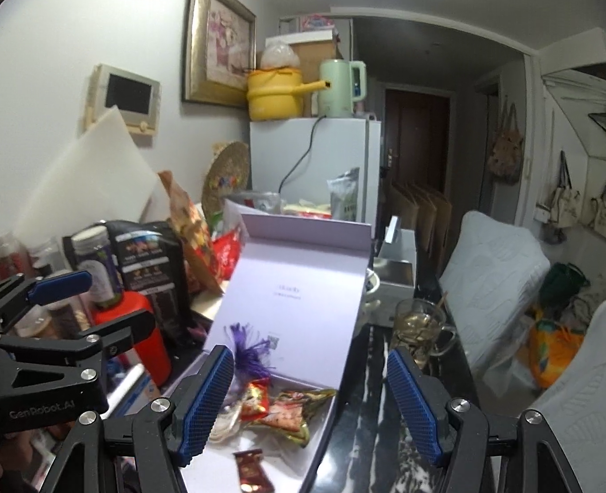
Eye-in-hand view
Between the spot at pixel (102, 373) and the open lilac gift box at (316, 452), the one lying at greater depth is the open lilac gift box at (316, 452).
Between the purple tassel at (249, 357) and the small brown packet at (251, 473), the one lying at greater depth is the purple tassel.
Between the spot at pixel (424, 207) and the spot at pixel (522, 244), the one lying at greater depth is the spot at pixel (424, 207).
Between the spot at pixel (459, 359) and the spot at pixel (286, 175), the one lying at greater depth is the spot at pixel (286, 175).
